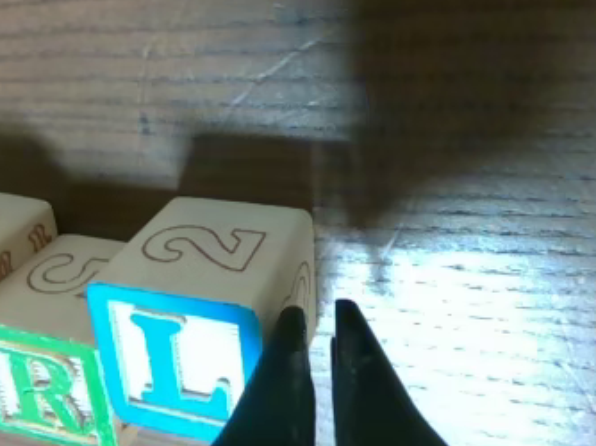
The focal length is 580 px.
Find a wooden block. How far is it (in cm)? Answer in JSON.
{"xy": [188, 297], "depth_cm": 8.7}
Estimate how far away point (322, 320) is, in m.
0.12
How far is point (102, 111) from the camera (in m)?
0.12
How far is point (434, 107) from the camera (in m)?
0.10
